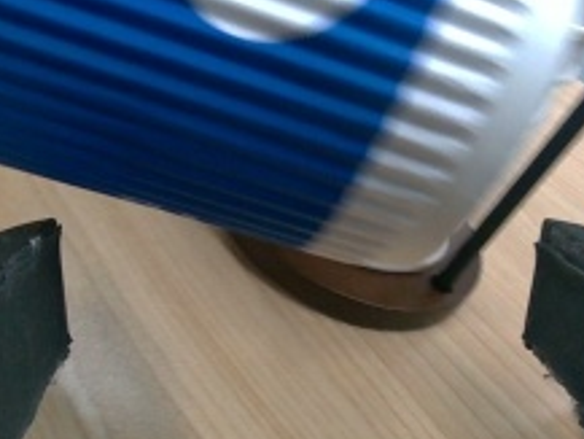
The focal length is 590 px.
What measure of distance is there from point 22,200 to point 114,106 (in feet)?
0.437

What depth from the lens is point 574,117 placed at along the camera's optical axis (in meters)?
0.167

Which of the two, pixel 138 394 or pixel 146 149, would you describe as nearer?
pixel 146 149

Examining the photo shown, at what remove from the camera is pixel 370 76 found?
0.068m

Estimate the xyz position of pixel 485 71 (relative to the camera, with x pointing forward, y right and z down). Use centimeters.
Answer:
(7.0, 2.2, -1.7)

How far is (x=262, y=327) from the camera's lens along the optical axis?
18.3 centimetres

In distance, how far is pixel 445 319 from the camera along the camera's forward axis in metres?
0.217

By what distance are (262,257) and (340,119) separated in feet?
0.425

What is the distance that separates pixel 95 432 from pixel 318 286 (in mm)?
82

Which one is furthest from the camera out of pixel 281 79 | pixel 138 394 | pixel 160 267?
pixel 160 267

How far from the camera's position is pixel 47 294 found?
0.277 ft

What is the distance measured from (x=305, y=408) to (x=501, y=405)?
71 millimetres

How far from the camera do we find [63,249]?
6.94 inches

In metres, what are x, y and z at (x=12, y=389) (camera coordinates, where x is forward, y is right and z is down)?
(0.074, -0.037, 0.022)

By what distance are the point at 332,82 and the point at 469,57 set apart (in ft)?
0.053

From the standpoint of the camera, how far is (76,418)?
0.138 m

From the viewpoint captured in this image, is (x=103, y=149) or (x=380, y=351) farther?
(x=380, y=351)

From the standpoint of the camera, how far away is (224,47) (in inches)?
2.56

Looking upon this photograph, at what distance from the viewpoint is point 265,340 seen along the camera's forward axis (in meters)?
0.179

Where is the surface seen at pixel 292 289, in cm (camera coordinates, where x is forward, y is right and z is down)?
(19.4, 0.0, 2.3)

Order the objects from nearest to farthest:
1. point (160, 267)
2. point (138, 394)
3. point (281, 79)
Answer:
point (281, 79) < point (138, 394) < point (160, 267)
